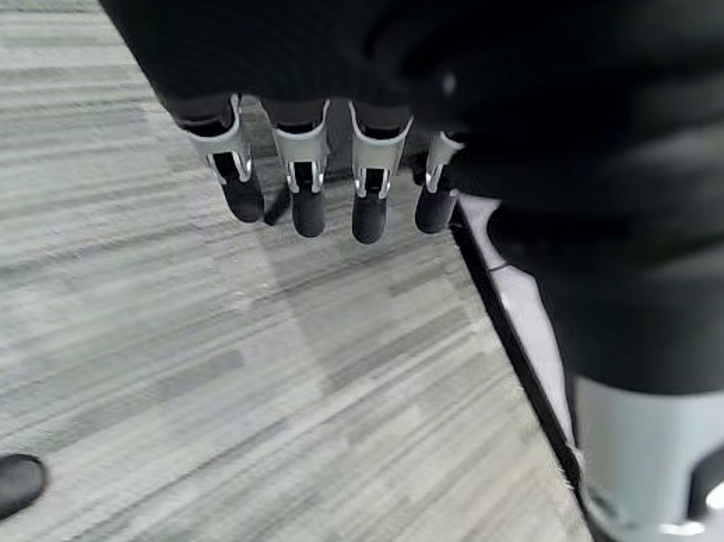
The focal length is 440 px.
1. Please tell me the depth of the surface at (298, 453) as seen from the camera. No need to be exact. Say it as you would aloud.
Twenty-seven inches.
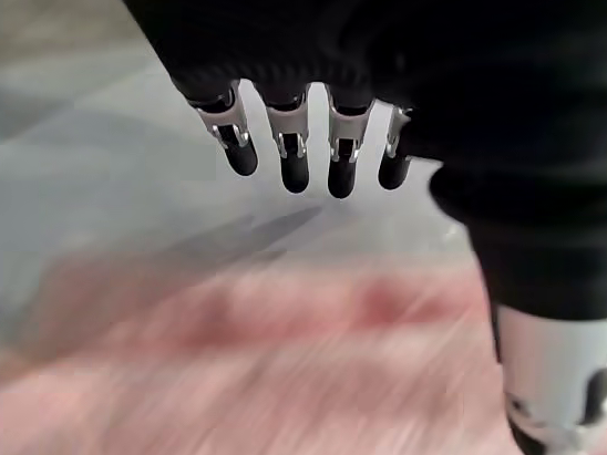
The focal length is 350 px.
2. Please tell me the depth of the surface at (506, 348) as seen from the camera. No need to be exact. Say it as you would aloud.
Three inches.
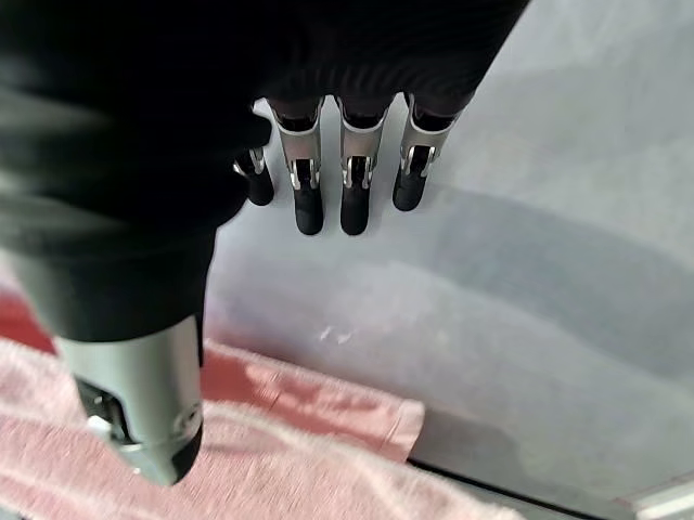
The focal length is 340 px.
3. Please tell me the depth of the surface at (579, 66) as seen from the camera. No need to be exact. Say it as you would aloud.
Six inches.
